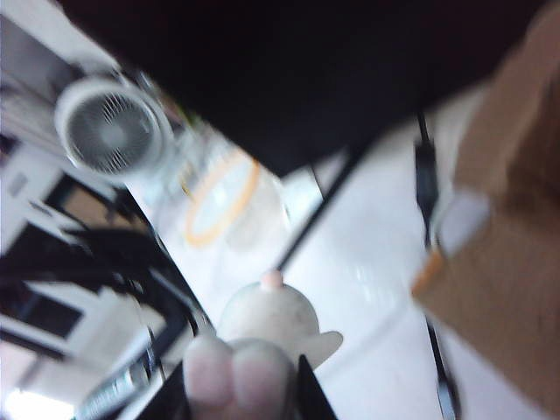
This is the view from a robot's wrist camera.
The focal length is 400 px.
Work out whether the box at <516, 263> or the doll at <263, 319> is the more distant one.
the box

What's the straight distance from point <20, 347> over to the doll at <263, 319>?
340.1 cm

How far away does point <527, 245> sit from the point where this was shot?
17.4 cm

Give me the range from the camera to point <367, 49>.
34.5 cm

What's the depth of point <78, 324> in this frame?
299.5 cm

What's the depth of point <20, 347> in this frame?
280.4 cm

